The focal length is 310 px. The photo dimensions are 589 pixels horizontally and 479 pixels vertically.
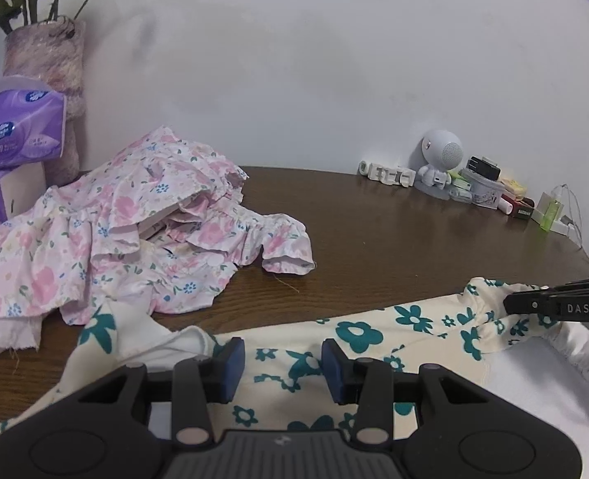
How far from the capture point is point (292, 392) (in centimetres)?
14.2

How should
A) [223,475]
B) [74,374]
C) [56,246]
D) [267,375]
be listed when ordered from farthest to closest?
[56,246], [267,375], [74,374], [223,475]

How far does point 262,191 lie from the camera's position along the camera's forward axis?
1.324 feet

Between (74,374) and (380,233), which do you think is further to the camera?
(380,233)

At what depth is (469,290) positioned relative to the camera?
0.24 metres

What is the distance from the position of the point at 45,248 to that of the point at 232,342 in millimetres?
163

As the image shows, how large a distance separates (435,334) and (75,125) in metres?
0.56

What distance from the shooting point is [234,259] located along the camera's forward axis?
0.24 meters

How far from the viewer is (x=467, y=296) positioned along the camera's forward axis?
0.769ft

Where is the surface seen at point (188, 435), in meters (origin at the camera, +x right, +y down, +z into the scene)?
(-0.023, 0.043, 0.055)

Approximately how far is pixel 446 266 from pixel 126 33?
548 millimetres

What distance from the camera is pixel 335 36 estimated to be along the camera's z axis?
433 mm

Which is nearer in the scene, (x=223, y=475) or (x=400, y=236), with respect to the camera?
(x=223, y=475)

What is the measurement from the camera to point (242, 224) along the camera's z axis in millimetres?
277

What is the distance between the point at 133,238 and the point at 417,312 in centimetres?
22.1

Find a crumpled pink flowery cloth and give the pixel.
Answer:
[119,240]

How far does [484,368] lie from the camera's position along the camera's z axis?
0.18 metres

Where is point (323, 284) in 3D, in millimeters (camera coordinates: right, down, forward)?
(23, 36, 246)
